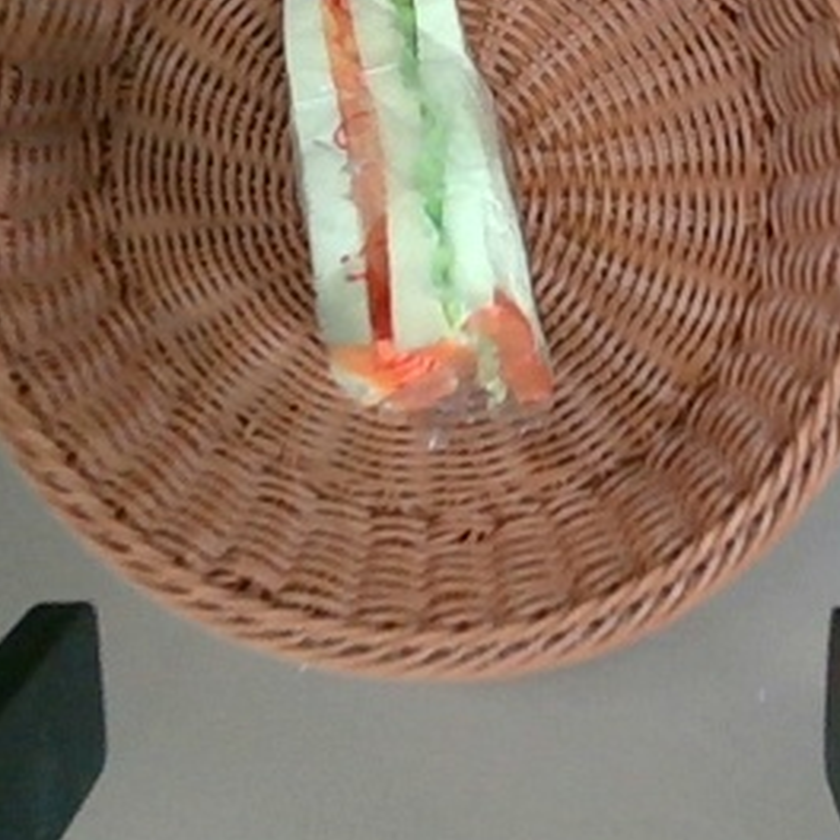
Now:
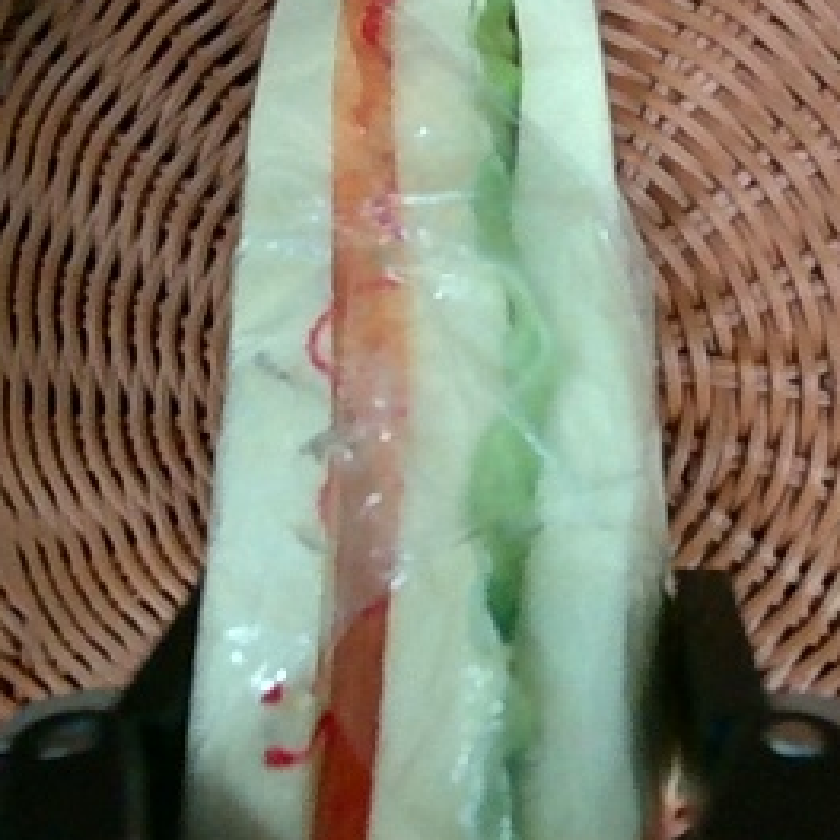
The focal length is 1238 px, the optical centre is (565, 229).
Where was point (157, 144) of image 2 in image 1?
[224, 86]
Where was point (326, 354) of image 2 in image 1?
[342, 141]
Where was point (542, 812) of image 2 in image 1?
[462, 297]
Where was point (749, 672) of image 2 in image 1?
on the gripper
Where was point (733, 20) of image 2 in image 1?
out of view
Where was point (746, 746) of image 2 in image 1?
on the gripper
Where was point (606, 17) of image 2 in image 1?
out of view
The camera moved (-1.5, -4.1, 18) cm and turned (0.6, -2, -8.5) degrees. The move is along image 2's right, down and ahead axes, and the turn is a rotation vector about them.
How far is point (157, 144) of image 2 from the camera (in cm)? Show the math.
Same point in image 1: (224, 86)
Lens distortion: small
Without the rotation = (224, 86) rotated by (-0.6, 2, 8.5) degrees = (294, 55)
Shift in x = 294 - 157 = 137 px
Pixels from centre = 294 - 565 = -271 px
Depth = (focal length * move right - pixels from centre * move ahead) / shift = (1238 * (-1.5) - (-271) * 18) / 137 = (-1857 - (-4878)) / 137 = 3021 / 137 = 22.1 cm
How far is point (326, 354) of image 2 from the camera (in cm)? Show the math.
Same point in image 1: (342, 141)
Lens distortion: small
Without the rotation = (342, 141) rotated by (-0.6, 2, 8.5) degrees = (401, 126)
Shift in y = 126 - 354 = -228 px
Pixels from centre = 126 - 229 = -103 px
Depth = (focal length * move down - pixels from centre * move ahead) / shift = (1238 * (-4.1) - (-103) * 18) / (-228) = (-5075.8 - (-1854)) / (-228) = -3221.8 / (-228) = 14.1 cm
